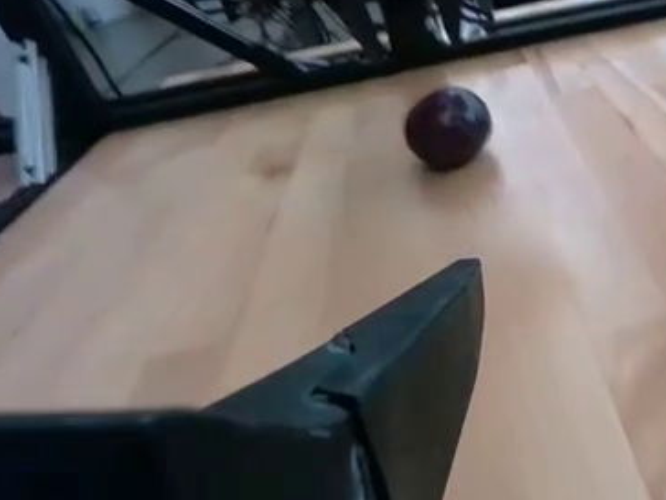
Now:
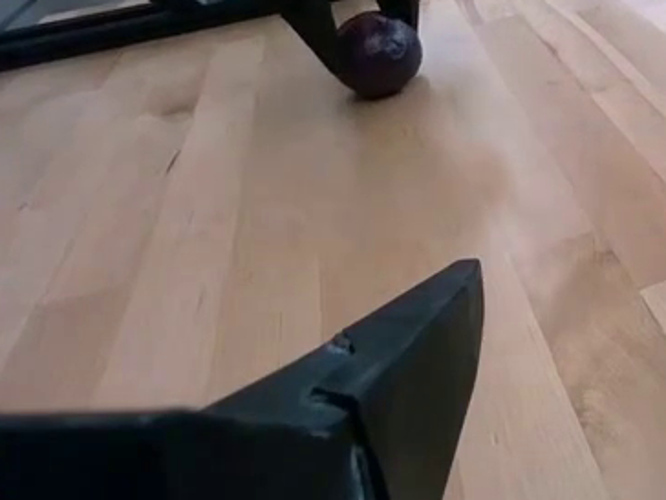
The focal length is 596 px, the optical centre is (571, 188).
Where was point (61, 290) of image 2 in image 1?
[169, 343]
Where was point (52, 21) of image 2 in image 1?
[174, 83]
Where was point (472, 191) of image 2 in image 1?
[551, 266]
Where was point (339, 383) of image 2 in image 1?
on the gripper
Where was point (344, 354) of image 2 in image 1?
on the gripper
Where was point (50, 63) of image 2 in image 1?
[169, 121]
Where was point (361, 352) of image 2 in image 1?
on the gripper
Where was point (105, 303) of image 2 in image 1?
[207, 358]
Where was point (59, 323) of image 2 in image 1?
[166, 375]
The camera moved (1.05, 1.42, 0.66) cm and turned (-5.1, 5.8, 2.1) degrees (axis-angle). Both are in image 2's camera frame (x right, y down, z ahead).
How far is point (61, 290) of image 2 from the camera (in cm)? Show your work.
In image 1: (169, 343)
Lens distortion: too large to triangulate
Depth ≈ 31.2 cm
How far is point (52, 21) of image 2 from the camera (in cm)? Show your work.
In image 1: (174, 83)
Lens distortion: too large to triangulate
Depth ≈ 64.0 cm
